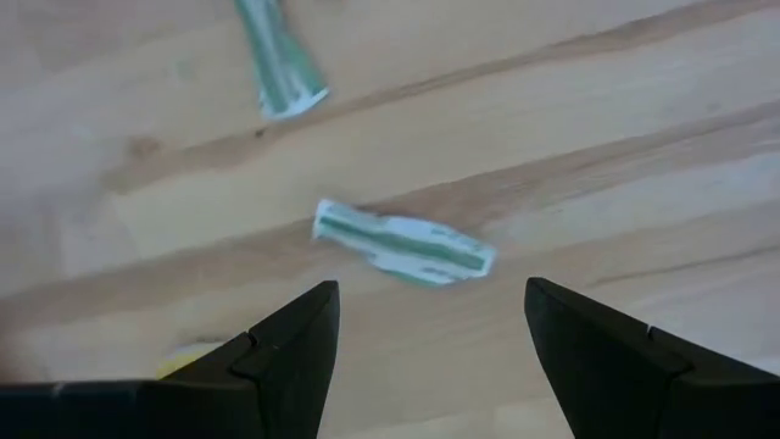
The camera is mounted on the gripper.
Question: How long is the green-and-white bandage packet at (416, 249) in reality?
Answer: approximately 9.2 cm

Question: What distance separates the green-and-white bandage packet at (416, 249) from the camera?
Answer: approximately 19.4 cm

